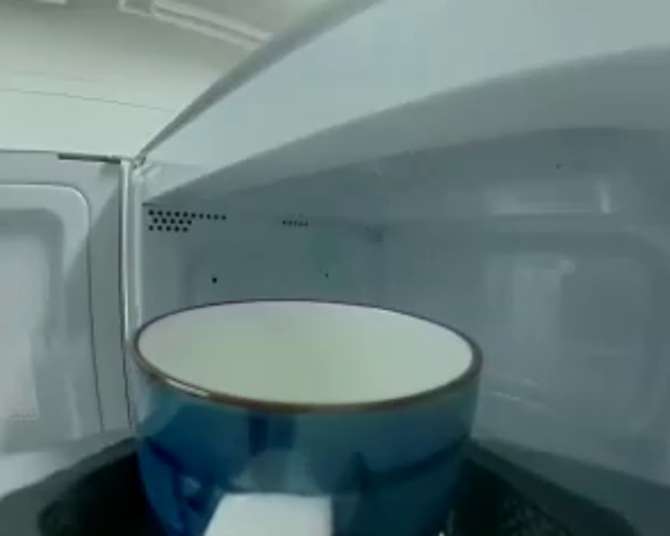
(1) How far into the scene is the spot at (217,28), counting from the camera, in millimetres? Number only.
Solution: 2544
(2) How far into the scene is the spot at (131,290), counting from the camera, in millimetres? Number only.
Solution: 222
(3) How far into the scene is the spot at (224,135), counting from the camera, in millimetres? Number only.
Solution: 127
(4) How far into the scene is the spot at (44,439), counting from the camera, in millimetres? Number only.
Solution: 187
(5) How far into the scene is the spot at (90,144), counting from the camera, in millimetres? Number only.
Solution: 2383
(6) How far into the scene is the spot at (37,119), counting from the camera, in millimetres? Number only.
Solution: 2073
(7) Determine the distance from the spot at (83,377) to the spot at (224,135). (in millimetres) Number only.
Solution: 208
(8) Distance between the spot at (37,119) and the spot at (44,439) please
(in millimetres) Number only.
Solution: 3179
